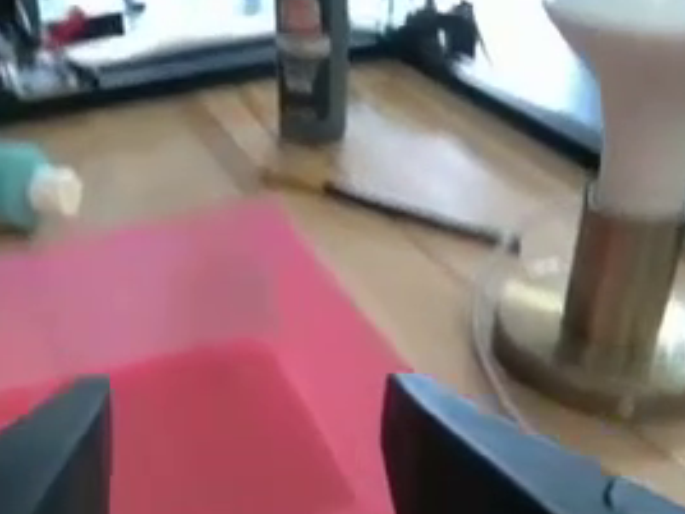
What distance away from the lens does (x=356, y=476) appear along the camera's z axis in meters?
0.32

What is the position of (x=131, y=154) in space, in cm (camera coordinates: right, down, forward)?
(-15.4, -7.5, 59.2)

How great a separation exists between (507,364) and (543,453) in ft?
1.00

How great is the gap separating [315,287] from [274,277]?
46mm

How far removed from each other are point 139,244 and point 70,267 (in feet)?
0.11

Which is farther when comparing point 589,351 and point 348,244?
point 348,244

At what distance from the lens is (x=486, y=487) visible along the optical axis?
0.267 feet

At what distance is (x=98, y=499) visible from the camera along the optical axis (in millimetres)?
90

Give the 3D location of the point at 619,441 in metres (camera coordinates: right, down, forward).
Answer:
(0.107, 0.073, 0.352)

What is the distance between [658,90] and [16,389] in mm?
286

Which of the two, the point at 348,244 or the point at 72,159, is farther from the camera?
the point at 72,159

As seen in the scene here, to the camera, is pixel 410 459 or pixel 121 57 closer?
pixel 410 459

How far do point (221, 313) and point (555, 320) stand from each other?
150mm

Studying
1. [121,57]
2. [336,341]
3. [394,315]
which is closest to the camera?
[336,341]

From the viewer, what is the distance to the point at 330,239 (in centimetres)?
48.9

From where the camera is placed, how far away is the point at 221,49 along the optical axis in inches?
29.49

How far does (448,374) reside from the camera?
1.262 ft

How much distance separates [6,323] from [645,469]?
0.27 metres

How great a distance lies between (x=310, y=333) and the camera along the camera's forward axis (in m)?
0.36

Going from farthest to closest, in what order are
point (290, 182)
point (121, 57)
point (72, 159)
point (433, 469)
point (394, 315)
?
1. point (121, 57)
2. point (72, 159)
3. point (290, 182)
4. point (394, 315)
5. point (433, 469)

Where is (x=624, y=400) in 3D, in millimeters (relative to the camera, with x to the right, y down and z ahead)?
(110, 57, 356)

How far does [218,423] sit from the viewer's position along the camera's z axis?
35.2cm

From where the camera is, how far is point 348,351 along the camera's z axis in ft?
1.05
